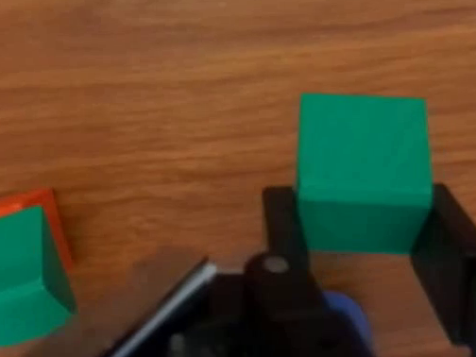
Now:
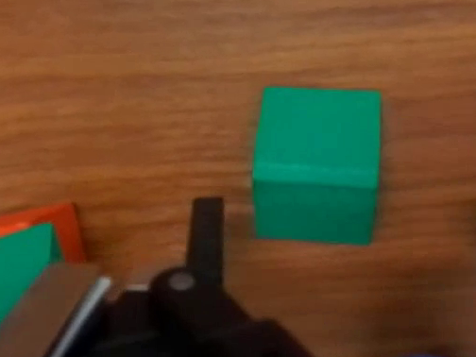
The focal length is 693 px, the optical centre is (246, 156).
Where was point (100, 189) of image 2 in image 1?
[71, 175]
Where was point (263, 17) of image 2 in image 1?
[195, 38]
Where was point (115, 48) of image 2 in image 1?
[79, 64]
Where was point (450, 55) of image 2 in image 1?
[335, 64]
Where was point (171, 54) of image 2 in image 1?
[124, 68]
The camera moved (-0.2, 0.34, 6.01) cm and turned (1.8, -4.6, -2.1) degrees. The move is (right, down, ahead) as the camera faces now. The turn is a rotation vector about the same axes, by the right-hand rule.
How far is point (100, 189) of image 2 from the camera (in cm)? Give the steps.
Match in image 1: (71, 175)
Lens distortion: small
With the camera's turn undone = (71, 175) rotated by (-1.8, 4.6, 2.1) degrees = (128, 191)
Shift in x = 128 - 100 = 28 px
Pixels from centre = 128 - 246 = -118 px
Depth = (focal length * move right - pixels from centre * move ahead) / shift = (693 * (-0.2) - (-118) * 6.01) / 28 = (-138.6 - (-709.18)) / 28 = 570.58 / 28 = 20.4 cm
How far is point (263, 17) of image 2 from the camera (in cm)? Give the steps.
Match in image 1: (195, 38)
Lens distortion: small
With the camera's turn undone = (195, 38) rotated by (-1.8, 4.6, 2.1) degrees = (255, 60)
Shift in y = 60 - 17 = 43 px
Pixels from centre = 60 - 156 = -96 px
Depth = (focal length * move down - pixels from centre * move ahead) / shift = (693 * 0.34 - (-96) * 6.01) / 43 = (235.62 - (-576.96)) / 43 = 812.58 / 43 = 18.9 cm
